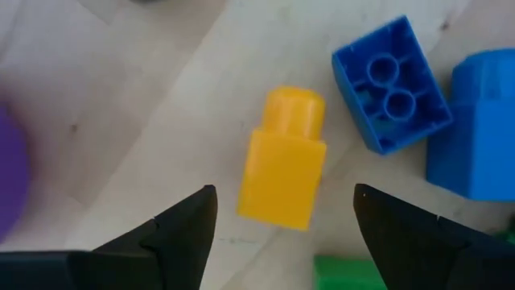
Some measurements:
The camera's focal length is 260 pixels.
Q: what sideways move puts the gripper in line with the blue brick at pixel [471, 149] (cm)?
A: right 7.4 cm
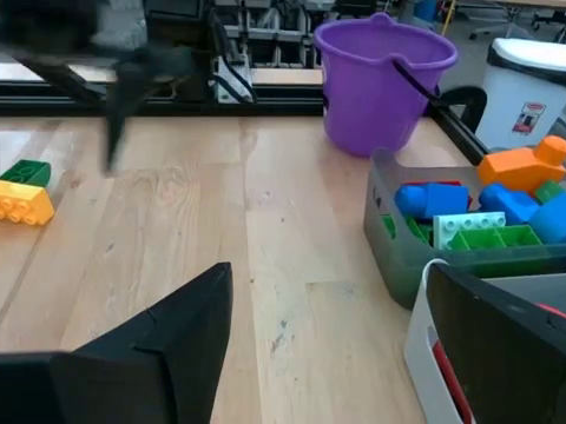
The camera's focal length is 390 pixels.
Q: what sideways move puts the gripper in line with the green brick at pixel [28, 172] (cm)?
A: left 28.1 cm
